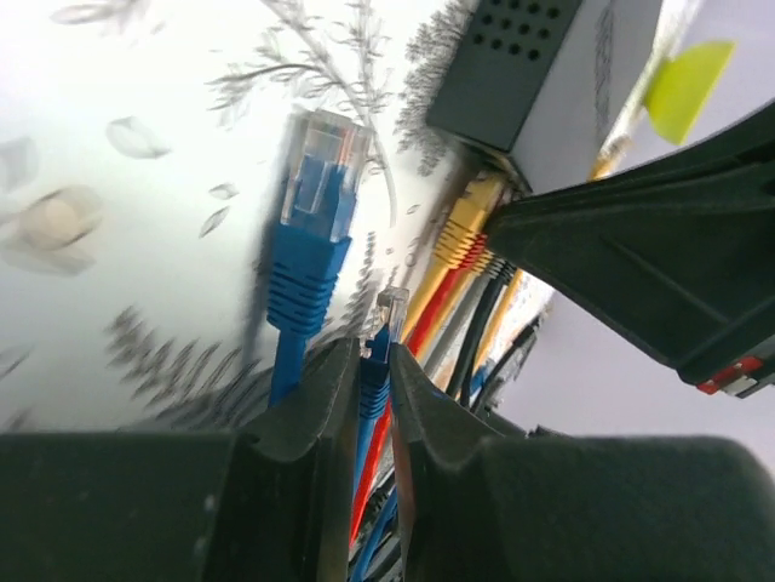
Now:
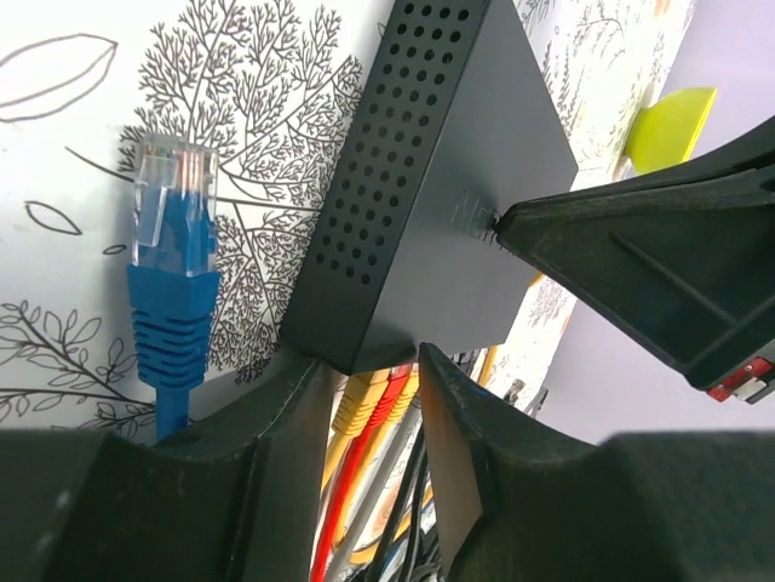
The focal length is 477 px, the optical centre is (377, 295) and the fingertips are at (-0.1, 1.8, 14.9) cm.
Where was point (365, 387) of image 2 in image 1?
[475, 212]
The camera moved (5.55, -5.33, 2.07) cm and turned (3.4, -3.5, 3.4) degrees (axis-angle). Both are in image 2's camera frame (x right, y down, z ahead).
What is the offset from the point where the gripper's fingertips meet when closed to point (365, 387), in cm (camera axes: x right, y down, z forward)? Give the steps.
In image 1: (475, 212)
Lens distortion: small
Without the rotation = (475, 212) rotated by (-3.4, 3.5, -3.4) degrees = (500, 233)
Disparity in y = 233 - 387 = -154 px
Pixels from centre = 233 - 295 = -62 px
Depth = (focal length × move down - pixels from centre × move ahead) / disparity = (477 × (-5.33) - (-62) × 2.07) / (-154) = (-2542.41 - (-128.34)) / (-154) = -2414.07 / (-154) = 15.7 cm
Right of the camera = (x - centre x) × depth / focal length = (365 - 377) × 15.7 / 477 = -0.4 cm
Down from the camera = (y - centre y) × depth / focal length = (387 - 295) × 15.7 / 477 = 3.0 cm
From the fingertips = (right, down, depth) - fingertips = (-0.4, 3.0, 15.7) - (-0.1, 1.8, 14.9) = (-0.3, 1.2, 0.8) cm
Is that point where the fingertips would close? maybe
